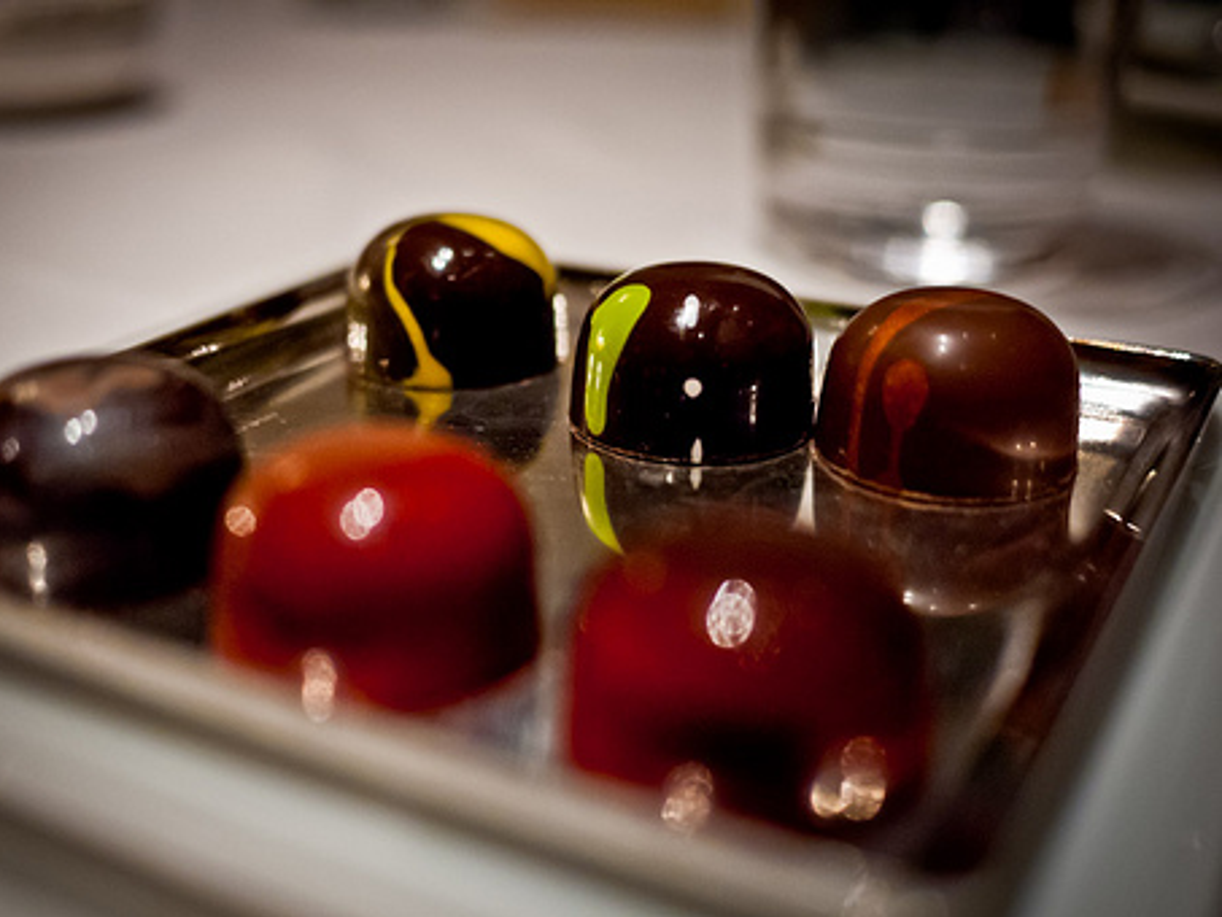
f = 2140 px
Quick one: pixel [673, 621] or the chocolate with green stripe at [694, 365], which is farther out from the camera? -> chocolate with green stripe at [694, 365]
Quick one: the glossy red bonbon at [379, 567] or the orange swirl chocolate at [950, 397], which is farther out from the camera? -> orange swirl chocolate
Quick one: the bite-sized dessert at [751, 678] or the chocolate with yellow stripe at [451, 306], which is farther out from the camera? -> chocolate with yellow stripe
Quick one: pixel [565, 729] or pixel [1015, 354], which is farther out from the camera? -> pixel [1015, 354]
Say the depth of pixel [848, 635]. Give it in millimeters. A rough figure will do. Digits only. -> 189
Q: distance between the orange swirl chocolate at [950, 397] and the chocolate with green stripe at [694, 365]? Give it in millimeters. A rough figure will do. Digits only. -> 28
